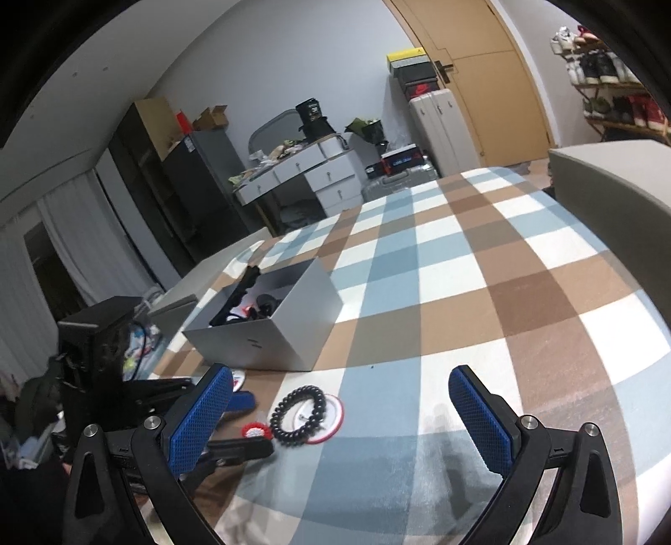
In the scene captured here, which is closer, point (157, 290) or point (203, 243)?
point (157, 290)

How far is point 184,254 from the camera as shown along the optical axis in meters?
2.440

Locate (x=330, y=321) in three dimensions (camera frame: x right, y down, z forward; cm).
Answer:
(-1.2, 3.1, 26.2)

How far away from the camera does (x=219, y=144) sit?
74.42 inches

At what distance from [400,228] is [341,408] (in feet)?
1.012

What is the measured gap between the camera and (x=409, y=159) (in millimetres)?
1313

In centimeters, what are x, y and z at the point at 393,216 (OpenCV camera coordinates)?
(9.5, -13.8, 45.9)

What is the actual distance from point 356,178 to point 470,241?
1565 millimetres

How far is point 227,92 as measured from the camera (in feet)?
5.654

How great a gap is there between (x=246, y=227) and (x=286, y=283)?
1948 millimetres

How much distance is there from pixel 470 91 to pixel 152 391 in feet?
7.897

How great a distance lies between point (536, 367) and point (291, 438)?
0.559ft

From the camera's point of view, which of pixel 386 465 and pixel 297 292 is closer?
pixel 386 465

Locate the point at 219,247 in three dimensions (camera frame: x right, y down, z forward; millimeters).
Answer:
(-1144, -408, 2199)

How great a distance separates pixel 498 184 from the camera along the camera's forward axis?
0.372 m

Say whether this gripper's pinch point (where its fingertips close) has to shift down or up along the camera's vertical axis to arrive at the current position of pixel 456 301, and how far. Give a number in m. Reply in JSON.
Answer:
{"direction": "up", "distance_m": 0.028}

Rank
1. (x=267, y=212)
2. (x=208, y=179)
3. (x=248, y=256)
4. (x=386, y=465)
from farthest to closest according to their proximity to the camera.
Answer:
(x=267, y=212) > (x=208, y=179) > (x=248, y=256) > (x=386, y=465)

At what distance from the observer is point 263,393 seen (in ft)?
0.734

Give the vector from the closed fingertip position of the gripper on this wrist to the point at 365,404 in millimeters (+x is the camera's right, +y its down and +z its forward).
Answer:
(15, 42, 39)

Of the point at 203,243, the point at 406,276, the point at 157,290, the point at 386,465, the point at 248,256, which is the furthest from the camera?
the point at 203,243

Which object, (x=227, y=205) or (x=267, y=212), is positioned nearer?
(x=227, y=205)

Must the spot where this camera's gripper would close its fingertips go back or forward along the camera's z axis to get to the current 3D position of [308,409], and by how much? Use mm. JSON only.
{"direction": "forward", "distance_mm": 53}

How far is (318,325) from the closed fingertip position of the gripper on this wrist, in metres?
0.117

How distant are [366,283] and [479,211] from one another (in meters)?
0.200

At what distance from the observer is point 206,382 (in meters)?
0.090

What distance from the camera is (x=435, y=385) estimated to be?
0.155 metres

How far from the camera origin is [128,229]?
230.6cm
